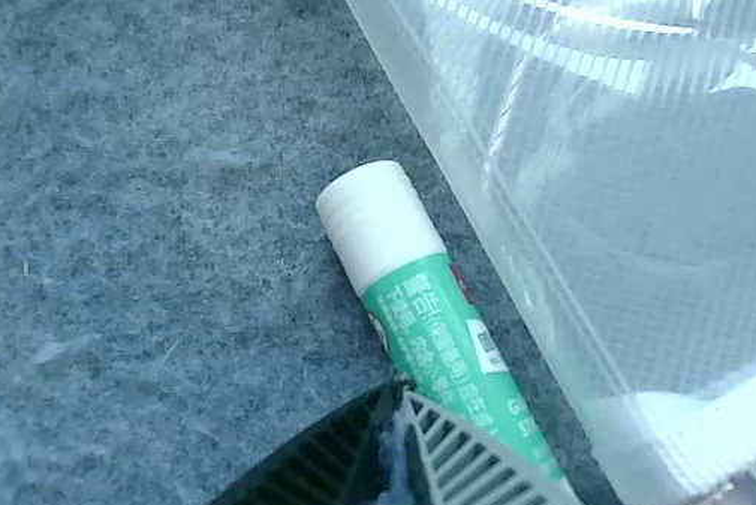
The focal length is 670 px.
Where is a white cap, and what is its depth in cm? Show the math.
Location: (380, 225)
Opposite edges: (349, 171), (399, 267)
Size in pixels = sqrt((399 - 349)^2 + (267 - 171)^2) = 108 px
Real size ≈ 2.2 cm
Distance = focal length * real size / size in pixels = 670 * 2.2 / 108 = 13.6 cm
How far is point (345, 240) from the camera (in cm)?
13.5
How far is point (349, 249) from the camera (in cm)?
13.5
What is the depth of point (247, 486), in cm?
10.0
